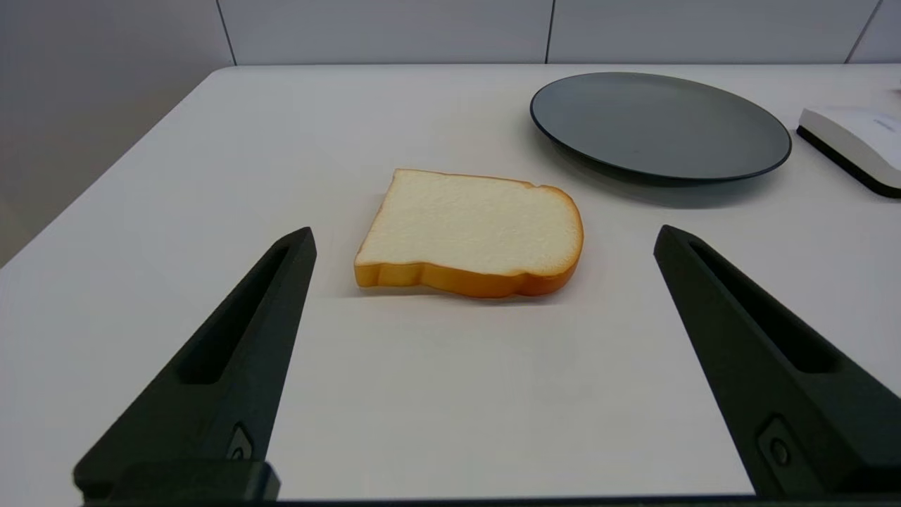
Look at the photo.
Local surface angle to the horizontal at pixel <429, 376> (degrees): 0
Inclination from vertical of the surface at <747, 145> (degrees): 74
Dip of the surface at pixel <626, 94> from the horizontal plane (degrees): 13
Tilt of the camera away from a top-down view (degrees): 49
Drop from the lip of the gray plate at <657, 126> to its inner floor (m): 0.015
